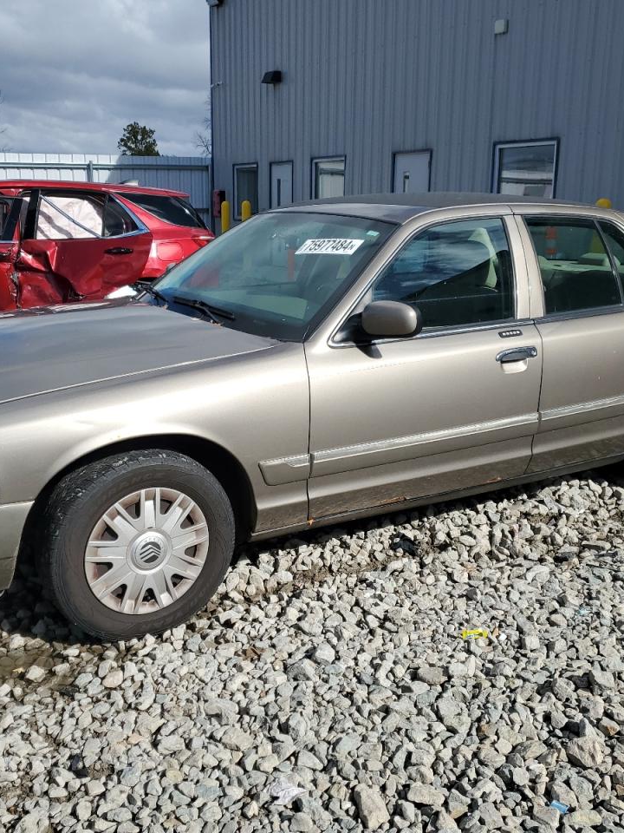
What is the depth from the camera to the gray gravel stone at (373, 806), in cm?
237.3
